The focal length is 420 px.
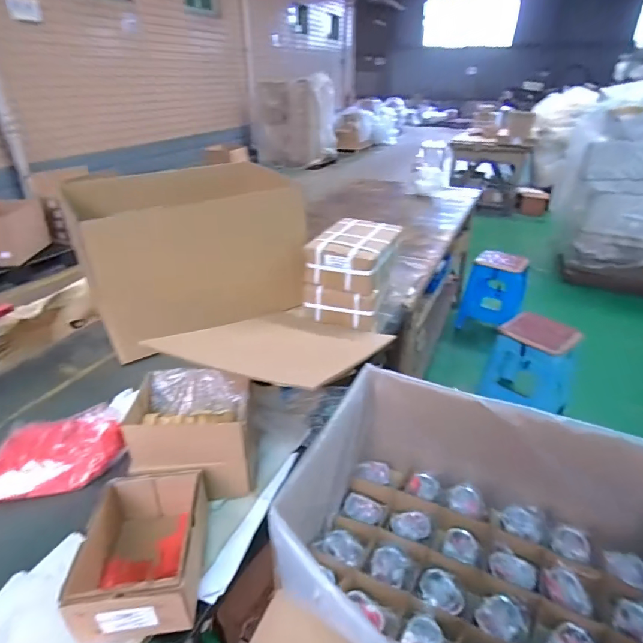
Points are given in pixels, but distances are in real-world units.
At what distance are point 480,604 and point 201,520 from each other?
481 millimetres

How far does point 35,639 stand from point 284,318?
2.881ft

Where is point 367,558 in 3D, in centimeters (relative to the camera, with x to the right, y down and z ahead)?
(8.6, 43.9, 77.2)

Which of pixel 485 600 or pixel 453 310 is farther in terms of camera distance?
pixel 453 310

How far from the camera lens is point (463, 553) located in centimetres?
79.0

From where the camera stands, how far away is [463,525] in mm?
810

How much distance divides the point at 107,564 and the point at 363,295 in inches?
32.54

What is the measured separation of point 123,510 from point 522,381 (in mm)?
1767

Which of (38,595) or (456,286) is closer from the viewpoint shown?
(38,595)

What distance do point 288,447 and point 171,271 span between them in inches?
23.25

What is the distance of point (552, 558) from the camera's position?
29.59 inches

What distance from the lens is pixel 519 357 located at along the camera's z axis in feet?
6.03

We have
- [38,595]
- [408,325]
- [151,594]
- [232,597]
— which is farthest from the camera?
[408,325]

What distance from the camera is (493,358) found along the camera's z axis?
1.91 m

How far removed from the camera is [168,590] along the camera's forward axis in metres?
0.52

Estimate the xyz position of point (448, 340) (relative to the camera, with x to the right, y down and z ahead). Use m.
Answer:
(0.714, 0.106, 2.348)

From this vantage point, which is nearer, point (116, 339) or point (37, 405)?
point (37, 405)

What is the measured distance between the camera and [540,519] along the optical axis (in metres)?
0.81

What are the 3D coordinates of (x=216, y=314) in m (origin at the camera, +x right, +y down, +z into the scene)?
(-0.306, -0.022, 1.217)

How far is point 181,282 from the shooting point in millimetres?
1153

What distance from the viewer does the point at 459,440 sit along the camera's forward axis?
0.84 metres

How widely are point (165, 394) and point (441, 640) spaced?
60.6cm

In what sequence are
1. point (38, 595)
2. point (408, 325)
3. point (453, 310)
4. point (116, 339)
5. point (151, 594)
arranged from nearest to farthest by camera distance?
point (151, 594) < point (38, 595) < point (116, 339) < point (408, 325) < point (453, 310)
